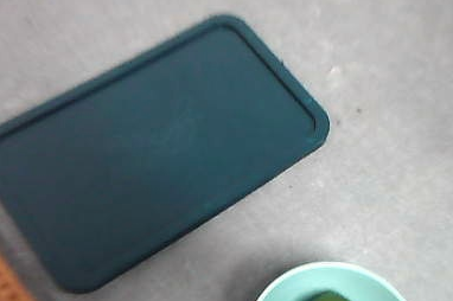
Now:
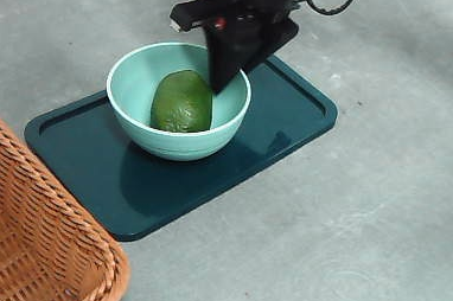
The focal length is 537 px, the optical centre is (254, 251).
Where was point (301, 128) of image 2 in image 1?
[285, 149]
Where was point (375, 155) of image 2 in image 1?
[366, 184]
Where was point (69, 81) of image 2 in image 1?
[26, 77]
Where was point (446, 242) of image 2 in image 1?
[430, 300]
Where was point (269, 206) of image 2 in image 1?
[240, 251]
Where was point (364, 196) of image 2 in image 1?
[347, 238]
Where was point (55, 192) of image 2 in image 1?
out of view
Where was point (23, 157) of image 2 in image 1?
out of view
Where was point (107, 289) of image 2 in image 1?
out of view
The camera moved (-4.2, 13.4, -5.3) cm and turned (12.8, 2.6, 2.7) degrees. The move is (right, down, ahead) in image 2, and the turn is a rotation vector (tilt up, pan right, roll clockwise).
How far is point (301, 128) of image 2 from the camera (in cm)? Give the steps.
In image 1: (285, 149)
Lens distortion: small
Without the rotation = (285, 149) rotated by (-12.8, -2.6, -2.7) degrees = (258, 269)
Disparity in y = 269 - 128 = 141 px
Pixels from centre = 269 - 251 = 18 px
Depth = (focal length * move down - pixels from centre * move ahead) / disparity = (537 * 13.4 - 18 * (-5.3)) / 141 = (7195.8 - (-95.4)) / 141 = 7291.2 / 141 = 51.7 cm
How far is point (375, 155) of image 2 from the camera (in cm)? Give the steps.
In image 1: (366, 184)
Lens distortion: small
Without the rotation = (366, 184) rotated by (-12.8, -2.6, -2.7) degrees = (340, 300)
Disparity in y = 300 - 155 = 145 px
Pixels from centre = 300 - 251 = 49 px
Depth = (focal length * move down - pixels from centre * move ahead) / disparity = (537 * 13.4 - 49 * (-5.3)) / 145 = (7195.8 - (-259.7)) / 145 = 7455.5 / 145 = 51.4 cm
